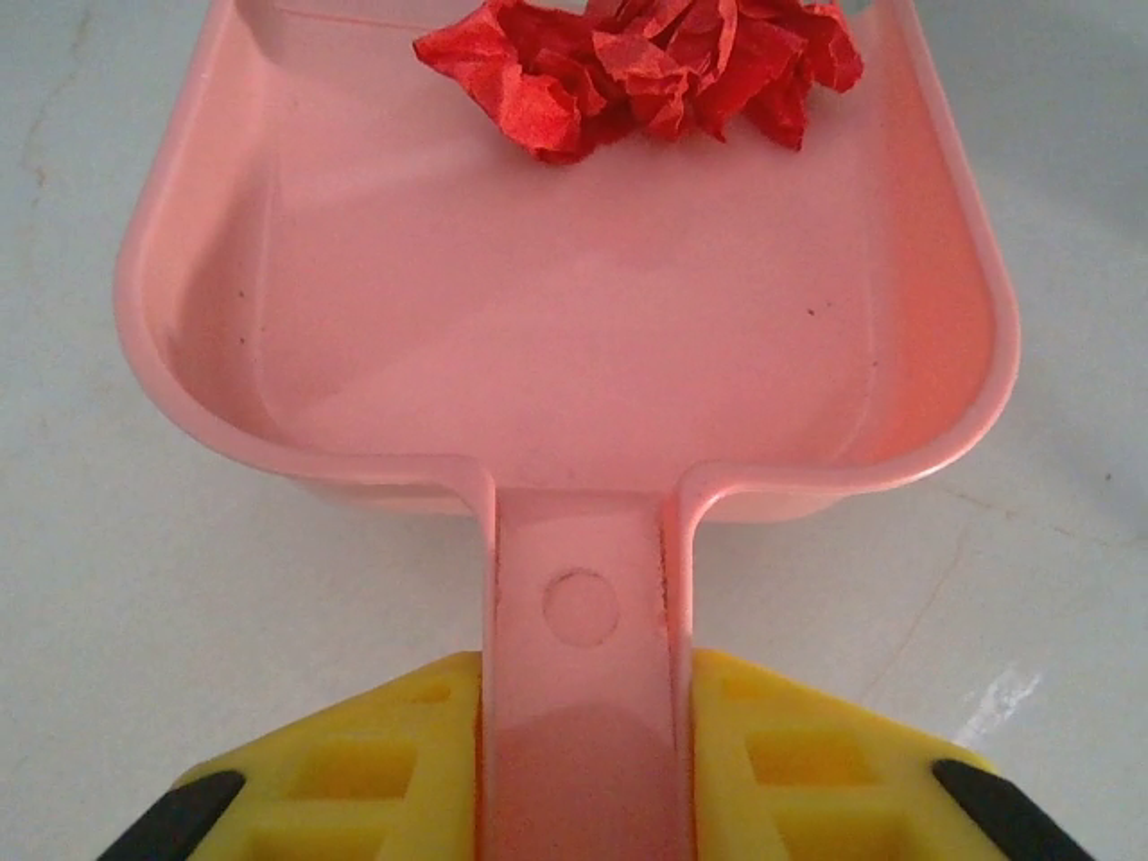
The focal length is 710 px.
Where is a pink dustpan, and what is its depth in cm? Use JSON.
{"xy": [384, 309], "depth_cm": 13.7}
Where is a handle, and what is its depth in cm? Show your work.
Position in the image: (587, 637)
Edge pixels: (485, 676), (684, 676)
Apparent size = 684 - 485 = 199 px
Physical size ≈ 2.3 cm
Depth = focal length · physical size / apparent size = 710 · 2.3 / 199 = 8.2 cm
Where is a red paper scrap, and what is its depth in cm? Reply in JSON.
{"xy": [567, 81], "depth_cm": 13.5}
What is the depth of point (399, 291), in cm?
13.8
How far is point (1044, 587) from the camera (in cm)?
17.0
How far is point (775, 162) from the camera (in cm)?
14.9
